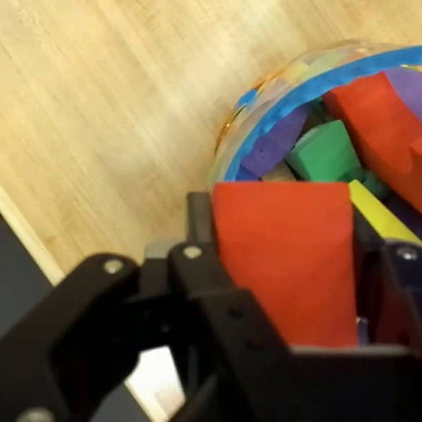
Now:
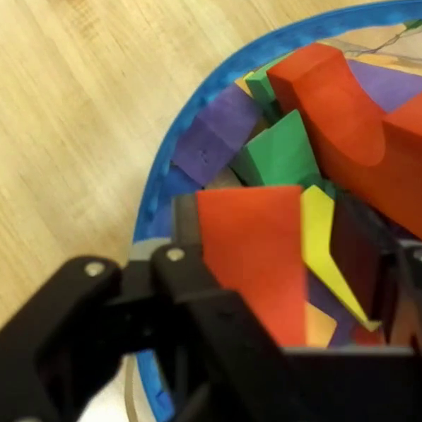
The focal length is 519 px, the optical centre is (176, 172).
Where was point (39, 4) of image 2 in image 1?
[106, 0]
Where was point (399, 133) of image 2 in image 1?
[421, 159]
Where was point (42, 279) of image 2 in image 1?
[119, 243]
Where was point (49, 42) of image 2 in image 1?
[116, 34]
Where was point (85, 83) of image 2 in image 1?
[149, 71]
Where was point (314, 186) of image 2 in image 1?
[355, 180]
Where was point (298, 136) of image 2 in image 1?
[342, 139]
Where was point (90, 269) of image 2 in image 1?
on the gripper
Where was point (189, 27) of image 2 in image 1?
[243, 13]
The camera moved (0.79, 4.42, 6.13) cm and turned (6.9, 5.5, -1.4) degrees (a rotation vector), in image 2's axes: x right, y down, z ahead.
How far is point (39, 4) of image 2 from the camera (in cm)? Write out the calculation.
In image 1: (106, 0)
Lens distortion: small
Corrected for the turn = (106, 0) rotated by (-6.9, -5.5, 1.4) degrees = (61, 63)
Disparity in y = 63 - 4 = 59 px
Pixels from centre = 63 - 172 = -109 px
Depth = (focal length * move down - pixels from centre * move ahead) / disparity = (519 * 4.42 - (-109) * 6.13) / 59 = (2293.98 - (-668.17)) / 59 = 2962.15 / 59 = 50.2 cm
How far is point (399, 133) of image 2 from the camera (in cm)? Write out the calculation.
In image 1: (421, 159)
Lens distortion: small
Corrected for the turn = (421, 159) rotated by (-6.9, -5.5, 1.4) degrees = (363, 226)
Disparity in y = 226 - 133 = 93 px
Pixels from centre = 226 - 172 = 54 px
Depth = (focal length * move down - pixels from centre * move ahead) / disparity = (519 * 4.42 - 54 * 6.13) / 93 = (2293.98 - 331.02) / 93 = 1962.96 / 93 = 21.1 cm
